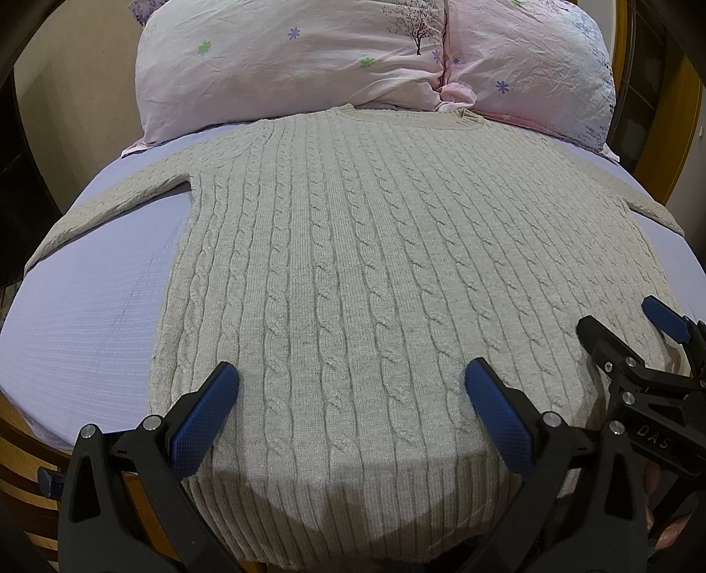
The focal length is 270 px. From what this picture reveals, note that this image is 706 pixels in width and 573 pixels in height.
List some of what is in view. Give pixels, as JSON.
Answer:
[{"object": "lilac bed sheet", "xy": [88, 309]}, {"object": "beige cable-knit sweater", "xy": [344, 247]}]

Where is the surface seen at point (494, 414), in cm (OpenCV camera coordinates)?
(5.1, 4.5, 7.9)

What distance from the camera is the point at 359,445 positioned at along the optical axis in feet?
0.30

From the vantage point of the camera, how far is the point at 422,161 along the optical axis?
0.22 meters

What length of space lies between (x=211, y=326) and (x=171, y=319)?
0.03 m

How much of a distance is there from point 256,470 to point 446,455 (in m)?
0.07

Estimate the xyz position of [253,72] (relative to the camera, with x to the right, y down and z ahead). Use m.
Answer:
(-0.134, -0.292, 0.263)

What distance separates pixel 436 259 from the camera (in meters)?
0.15

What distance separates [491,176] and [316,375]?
8.97 inches

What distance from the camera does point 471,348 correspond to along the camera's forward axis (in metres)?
0.11

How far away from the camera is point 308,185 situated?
0.20 meters

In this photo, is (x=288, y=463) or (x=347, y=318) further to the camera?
(x=347, y=318)

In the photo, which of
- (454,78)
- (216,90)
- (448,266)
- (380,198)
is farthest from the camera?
(454,78)

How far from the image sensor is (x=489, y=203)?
18.5 centimetres

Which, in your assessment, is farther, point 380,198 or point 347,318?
point 380,198

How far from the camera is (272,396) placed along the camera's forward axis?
10.3 centimetres

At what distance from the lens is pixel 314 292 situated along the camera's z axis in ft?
0.44

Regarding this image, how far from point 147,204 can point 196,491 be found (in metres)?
0.26
